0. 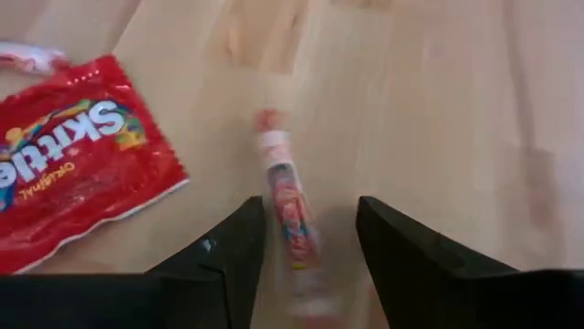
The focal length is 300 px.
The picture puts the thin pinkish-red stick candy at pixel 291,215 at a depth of one hundred nine millimetres.
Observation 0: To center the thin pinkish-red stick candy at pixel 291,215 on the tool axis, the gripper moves ten millimetres left and one millimetre down.
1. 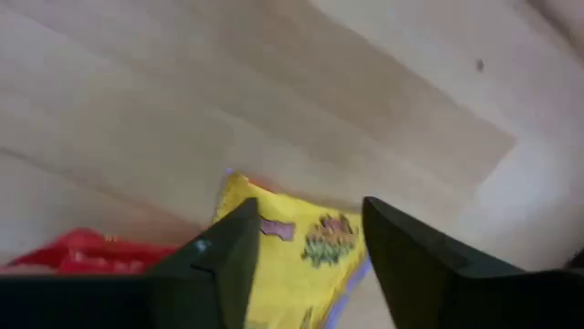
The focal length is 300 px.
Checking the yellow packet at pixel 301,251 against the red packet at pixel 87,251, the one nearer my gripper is the yellow packet.
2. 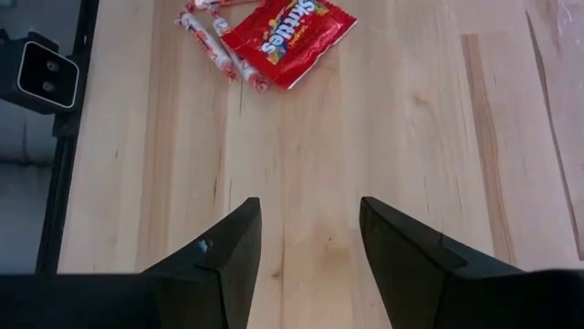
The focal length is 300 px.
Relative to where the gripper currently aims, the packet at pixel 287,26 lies thirteen millimetres left and seventy-four millimetres up.
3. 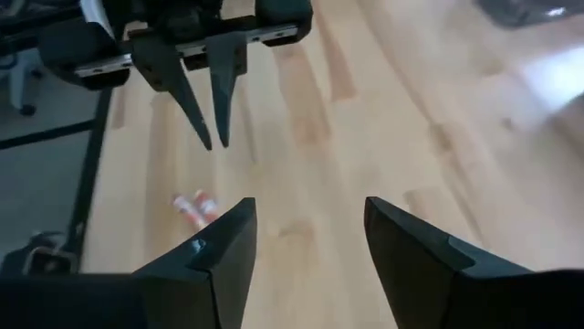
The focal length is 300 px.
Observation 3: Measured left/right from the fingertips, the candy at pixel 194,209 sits one hundred six millimetres left.
